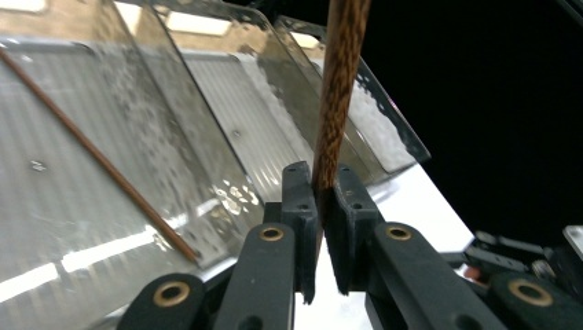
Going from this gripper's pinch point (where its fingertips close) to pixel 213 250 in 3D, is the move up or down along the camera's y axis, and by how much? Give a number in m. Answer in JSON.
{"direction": "down", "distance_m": 0.065}

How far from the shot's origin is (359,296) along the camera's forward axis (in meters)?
0.33

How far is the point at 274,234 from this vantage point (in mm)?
72

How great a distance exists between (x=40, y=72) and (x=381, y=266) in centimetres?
32.1

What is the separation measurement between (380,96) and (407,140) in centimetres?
8.6

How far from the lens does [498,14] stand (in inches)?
33.68

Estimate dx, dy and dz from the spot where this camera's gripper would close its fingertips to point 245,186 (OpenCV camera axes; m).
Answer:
(-0.045, 0.009, 0.115)

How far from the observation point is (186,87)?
255mm

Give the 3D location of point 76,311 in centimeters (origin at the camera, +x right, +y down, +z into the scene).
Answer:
(-13.7, 9.3, 18.8)

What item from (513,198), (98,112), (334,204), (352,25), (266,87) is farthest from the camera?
(513,198)

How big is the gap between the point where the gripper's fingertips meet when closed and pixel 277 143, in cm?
27.2

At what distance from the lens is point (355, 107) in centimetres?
52.5

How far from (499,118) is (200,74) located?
37.07 inches

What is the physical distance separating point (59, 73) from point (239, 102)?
0.604ft

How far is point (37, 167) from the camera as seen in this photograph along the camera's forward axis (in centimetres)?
21.7

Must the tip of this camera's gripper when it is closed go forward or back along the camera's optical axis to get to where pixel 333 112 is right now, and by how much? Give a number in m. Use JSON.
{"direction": "back", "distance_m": 0.040}

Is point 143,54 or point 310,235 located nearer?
point 310,235

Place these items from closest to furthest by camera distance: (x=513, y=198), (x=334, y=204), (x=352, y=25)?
(x=352, y=25)
(x=334, y=204)
(x=513, y=198)

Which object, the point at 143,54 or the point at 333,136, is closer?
the point at 333,136

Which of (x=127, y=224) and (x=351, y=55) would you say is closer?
(x=351, y=55)

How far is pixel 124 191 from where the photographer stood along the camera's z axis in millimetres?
242

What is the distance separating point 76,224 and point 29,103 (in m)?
0.11

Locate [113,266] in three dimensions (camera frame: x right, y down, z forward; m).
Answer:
(-0.127, 0.072, 0.212)

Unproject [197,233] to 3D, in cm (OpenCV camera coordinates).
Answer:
(-7.8, 5.6, 24.8)

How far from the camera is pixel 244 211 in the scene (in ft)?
0.79

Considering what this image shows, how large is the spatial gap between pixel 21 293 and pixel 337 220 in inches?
8.23

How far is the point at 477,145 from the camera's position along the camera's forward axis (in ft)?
3.17
